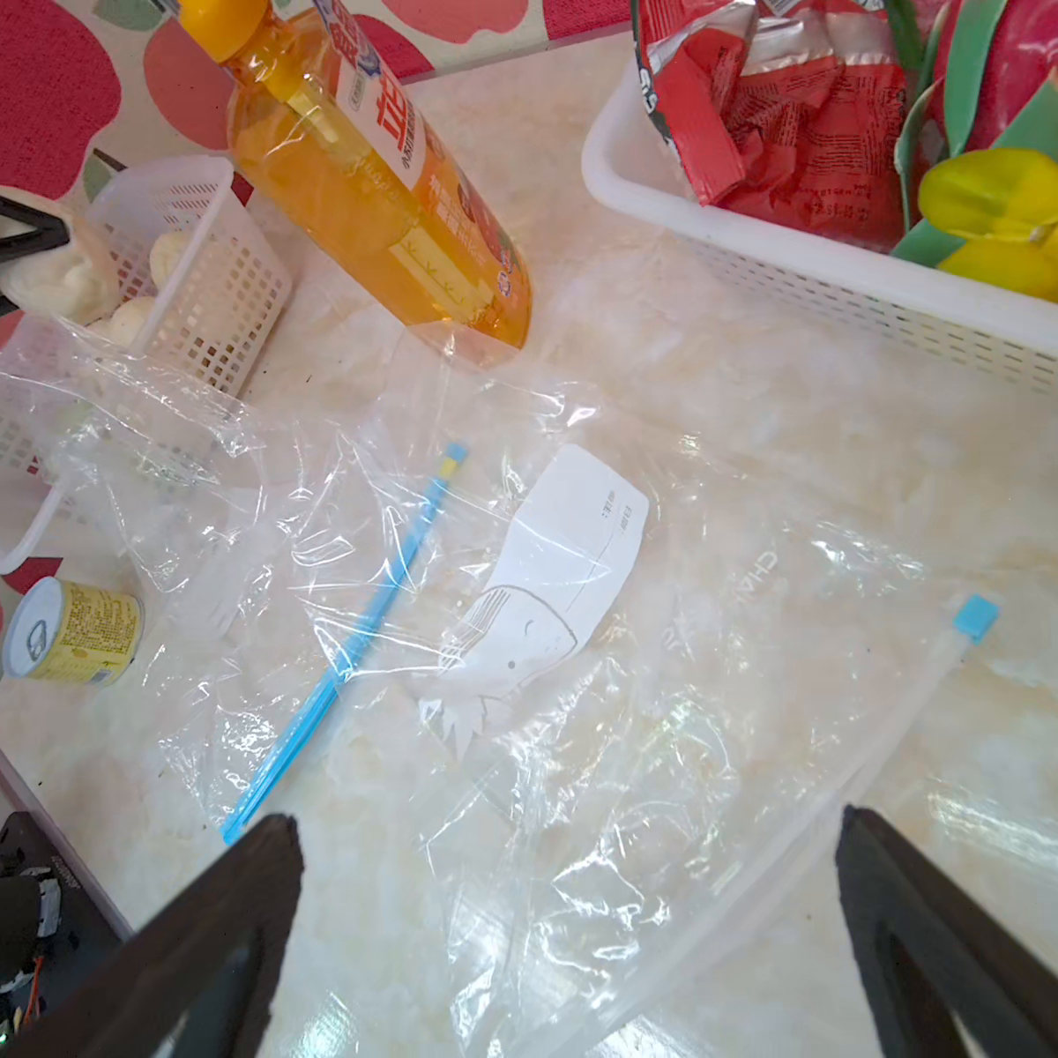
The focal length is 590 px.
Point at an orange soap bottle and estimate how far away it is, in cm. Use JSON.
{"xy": [337, 148], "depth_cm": 28.0}
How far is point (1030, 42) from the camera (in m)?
0.226
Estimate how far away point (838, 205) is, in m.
0.269
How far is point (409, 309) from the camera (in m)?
0.363
